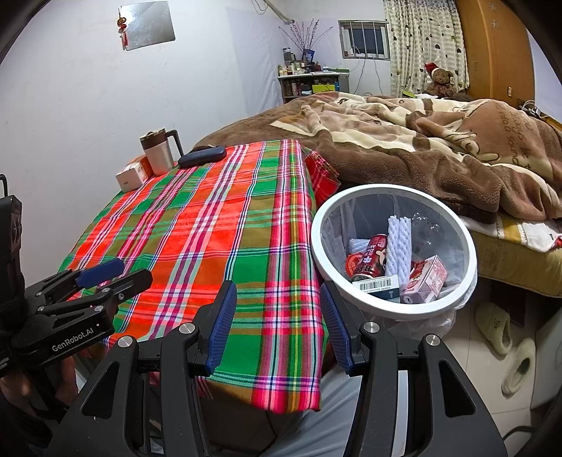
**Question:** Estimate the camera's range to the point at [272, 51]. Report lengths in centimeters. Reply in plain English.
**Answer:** From where the picture was taken, the point at [272, 51] is about 177.9 cm away.

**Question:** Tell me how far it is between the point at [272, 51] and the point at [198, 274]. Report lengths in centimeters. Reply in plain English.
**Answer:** The point at [198, 274] lies at a distance from the point at [272, 51] of about 257.3 cm.

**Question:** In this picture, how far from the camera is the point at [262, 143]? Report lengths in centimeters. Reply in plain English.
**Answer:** In camera coordinates, the point at [262, 143] has a depth of 59.2 cm.

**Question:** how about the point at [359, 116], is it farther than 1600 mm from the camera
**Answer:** nope

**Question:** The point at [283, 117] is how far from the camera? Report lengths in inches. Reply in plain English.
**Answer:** The point at [283, 117] has a depth from the camera of 33.5 in.

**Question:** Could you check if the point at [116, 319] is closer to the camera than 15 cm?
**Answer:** nope

